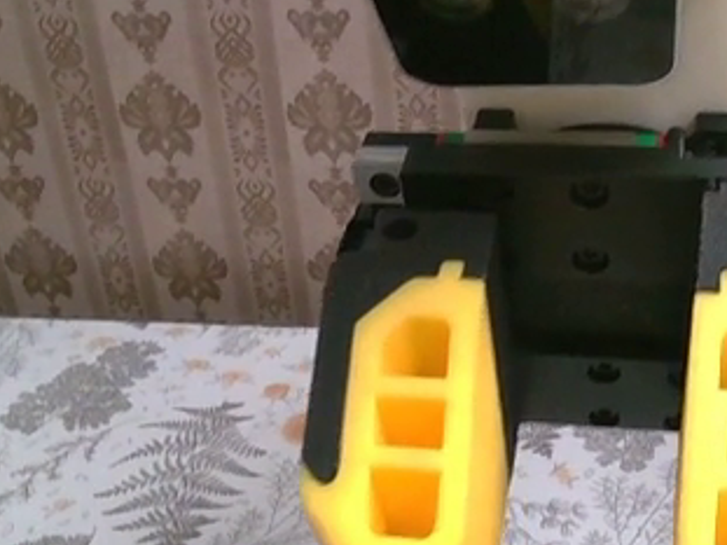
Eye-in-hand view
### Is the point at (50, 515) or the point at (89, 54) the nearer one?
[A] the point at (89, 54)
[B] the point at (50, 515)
B

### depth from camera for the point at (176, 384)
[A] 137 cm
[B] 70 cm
B

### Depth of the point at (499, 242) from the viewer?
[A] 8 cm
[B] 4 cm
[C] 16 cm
C

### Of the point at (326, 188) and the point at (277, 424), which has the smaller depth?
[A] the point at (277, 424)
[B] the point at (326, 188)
A

